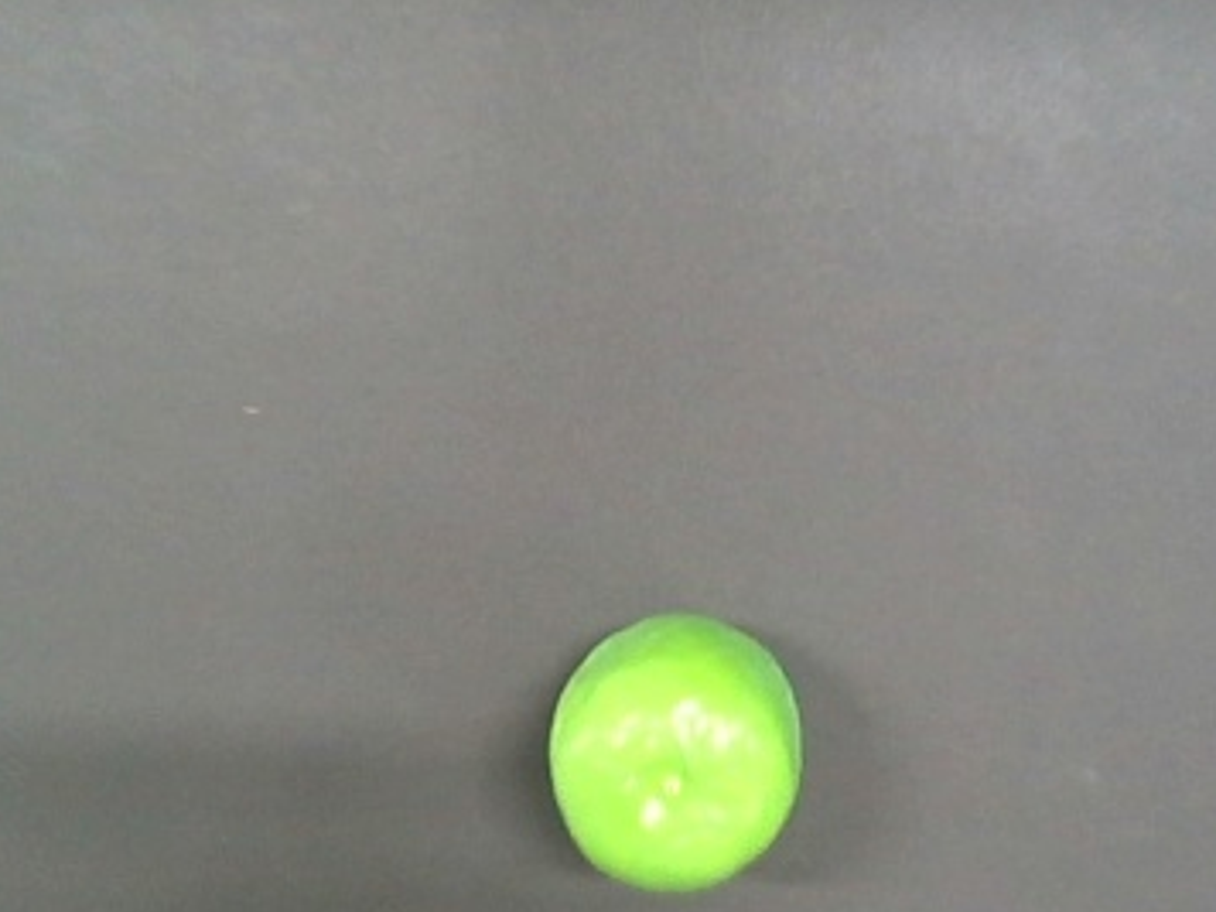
Query: What's the apple's width? Answer in m.
Result: 0.073 meters
Query: Along the viewing direction, how far away is the apple? Answer in m.
Result: 0.367 meters
